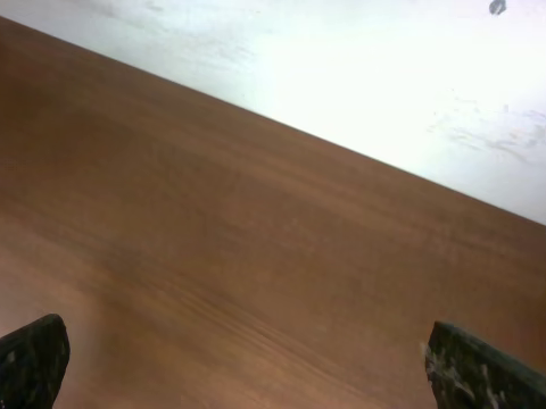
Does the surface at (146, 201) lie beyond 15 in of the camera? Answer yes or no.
Yes

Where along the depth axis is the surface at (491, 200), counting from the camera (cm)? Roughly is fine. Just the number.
72

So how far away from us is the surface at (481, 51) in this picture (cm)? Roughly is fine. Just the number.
51

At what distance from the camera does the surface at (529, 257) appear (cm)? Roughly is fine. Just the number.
67

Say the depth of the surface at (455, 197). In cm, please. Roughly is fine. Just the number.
72

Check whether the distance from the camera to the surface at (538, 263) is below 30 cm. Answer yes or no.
No

